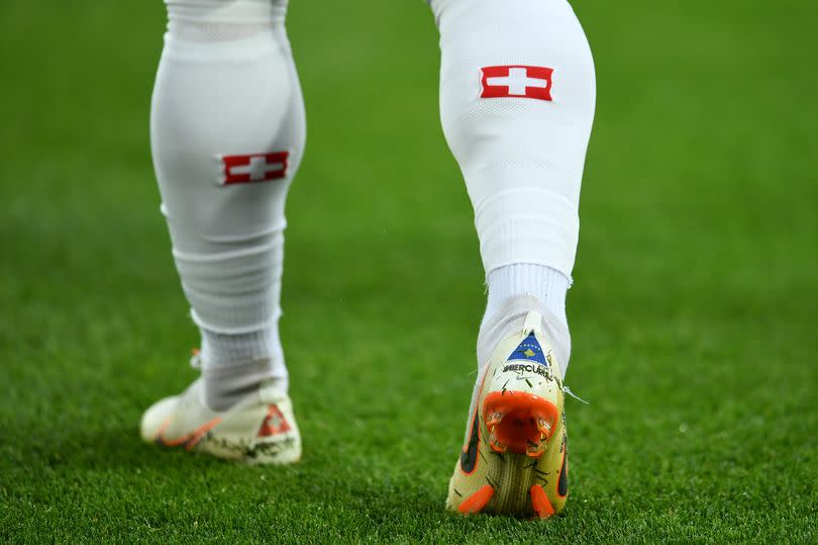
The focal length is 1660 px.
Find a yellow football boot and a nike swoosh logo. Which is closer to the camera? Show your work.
Yellow football boot: pixel (515, 433), depth ≈ 136.0 cm
Nike swoosh logo: pixel (188, 437), depth ≈ 178.0 cm
Depths: 136.0 < 178.0
Closer to the camera: yellow football boot
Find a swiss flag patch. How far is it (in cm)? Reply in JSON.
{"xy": [517, 82], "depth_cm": 141.4}
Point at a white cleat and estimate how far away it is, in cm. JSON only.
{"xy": [228, 427], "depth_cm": 175.3}
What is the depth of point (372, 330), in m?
2.412
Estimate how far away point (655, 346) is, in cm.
230.1
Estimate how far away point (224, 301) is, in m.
1.696
